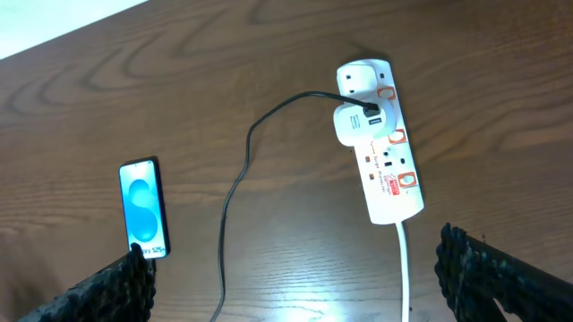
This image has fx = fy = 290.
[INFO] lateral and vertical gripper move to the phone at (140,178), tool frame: 9 inches to the left; 6 inches down.
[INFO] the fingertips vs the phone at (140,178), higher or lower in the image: Lower.
